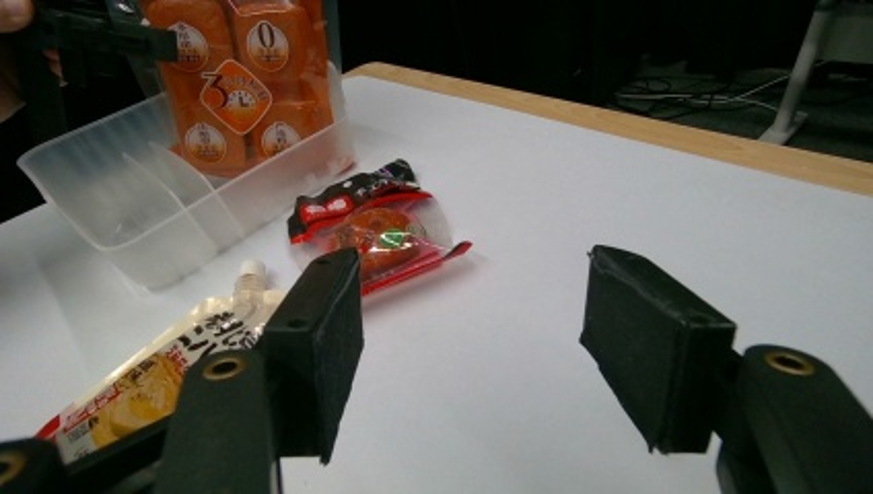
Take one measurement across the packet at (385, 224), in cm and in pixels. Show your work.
Actual size ≈ 11.7 cm
Endpoints: (295, 261), (436, 204)
Size in the image = √((436 - 295)² + (261 - 204)²) = 152 px
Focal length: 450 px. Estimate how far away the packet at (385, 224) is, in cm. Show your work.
Depth = focal length · actual size / size in the image = 450 · 11.7 / 152 = 34.6 cm
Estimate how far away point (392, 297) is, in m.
0.29
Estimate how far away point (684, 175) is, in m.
0.33
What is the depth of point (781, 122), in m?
1.40
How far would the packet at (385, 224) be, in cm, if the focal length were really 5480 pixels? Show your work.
Depth = focal length · actual size / size in the image = 5480 · 11.7 / 152 = 421.8 cm
